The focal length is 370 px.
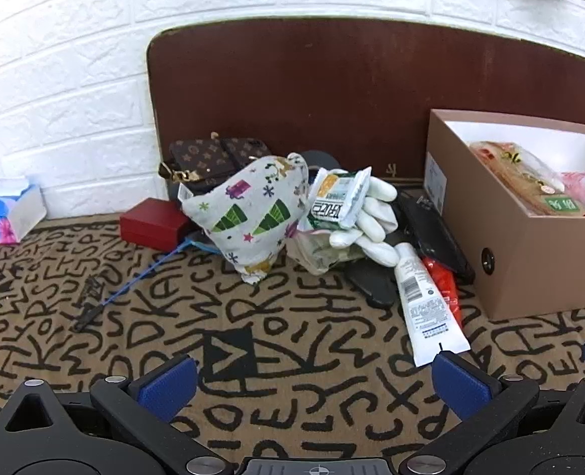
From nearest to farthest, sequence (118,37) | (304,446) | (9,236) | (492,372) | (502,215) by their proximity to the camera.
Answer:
(304,446) → (492,372) → (502,215) → (118,37) → (9,236)

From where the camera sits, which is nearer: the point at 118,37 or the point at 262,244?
the point at 262,244

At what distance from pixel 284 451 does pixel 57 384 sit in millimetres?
212

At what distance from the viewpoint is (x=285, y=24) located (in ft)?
1.37

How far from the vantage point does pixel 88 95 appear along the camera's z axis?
1.525 feet

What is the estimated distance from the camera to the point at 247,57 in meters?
0.44

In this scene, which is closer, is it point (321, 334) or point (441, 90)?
point (321, 334)

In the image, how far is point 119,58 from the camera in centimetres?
44.2

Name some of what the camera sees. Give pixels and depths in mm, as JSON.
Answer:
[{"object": "red box", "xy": [152, 226], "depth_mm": 408}, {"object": "patterned tan cloth", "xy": [49, 327], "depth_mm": 325}, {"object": "white tube", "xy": [427, 307], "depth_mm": 303}, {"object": "red packet", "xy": [443, 289], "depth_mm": 325}, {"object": "brown cardboard box", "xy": [547, 256], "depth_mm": 262}, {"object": "patterned cloth pouch", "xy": [250, 214], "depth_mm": 358}]

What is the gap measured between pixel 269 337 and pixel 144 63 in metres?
0.40

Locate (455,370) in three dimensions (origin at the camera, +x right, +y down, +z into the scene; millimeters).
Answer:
(54, 43, 110)

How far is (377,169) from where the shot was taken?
0.52 meters

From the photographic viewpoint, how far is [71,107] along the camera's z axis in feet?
1.54

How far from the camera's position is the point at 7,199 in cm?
47.2

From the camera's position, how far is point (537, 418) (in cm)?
7.2

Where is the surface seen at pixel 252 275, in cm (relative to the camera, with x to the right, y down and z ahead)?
(-3.9, 3.7, 37.1)

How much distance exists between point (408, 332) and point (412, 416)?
0.282 feet

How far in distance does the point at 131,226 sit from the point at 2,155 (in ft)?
1.16
